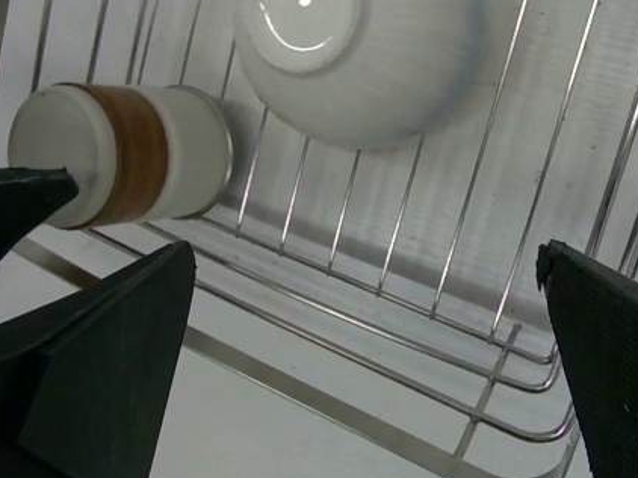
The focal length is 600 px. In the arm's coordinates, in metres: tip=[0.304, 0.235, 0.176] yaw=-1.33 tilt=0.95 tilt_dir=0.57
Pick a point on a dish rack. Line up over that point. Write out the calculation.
Dish rack: pixel (384, 262)
Going straight down, the gripper lands at: (499, 202)
Error right in the picture ≈ -0.062 m
Error up in the picture ≈ -0.034 m
Picture right, in the arm's axes = (cos(yaw), sin(yaw)) = (cos(-1.33), sin(-1.33)) = (0.238, -0.971)
Picture up, in the arm's axes = (-sin(yaw), cos(yaw)) = (0.971, 0.238)
Move = error right · picture right + error up · picture up = -0.062 · (0.238, -0.971) + (-0.034) · (0.971, 0.238) = (-0.048, 0.052) m
New position = tip + move = (0.304, 0.235) + (-0.048, 0.052) = (0.256, 0.287) m
Length of the move = √((-0.048)² + 0.052²) = 0.071 m
Already lined up (within 0.02 m)? 0.071 ≥ 0.02, so no
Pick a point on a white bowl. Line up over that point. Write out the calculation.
White bowl: pixel (359, 14)
Going straight down, the gripper lands at: (499, 202)
Error right in the picture ≈ -0.034 m
Error up in the picture ≈ 0.075 m
Picture right, in the arm's axes = (cos(yaw), sin(yaw)) = (cos(-1.33), sin(-1.33)) = (0.238, -0.971)
Picture up, in the arm's axes = (-sin(yaw), cos(yaw)) = (0.971, 0.238)
Move = error right · picture right + error up · picture up = -0.034 · (0.238, -0.971) + 0.075 · (0.971, 0.238) = (0.065, 0.051) m
New position = tip + move = (0.304, 0.235) + (0.065, 0.051) = (0.369, 0.286) m
Length of the move = √(0.065² + 0.051²) = 0.083 m
Already lined up (within 0.02 m)? 0.083 ≥ 0.02, so no
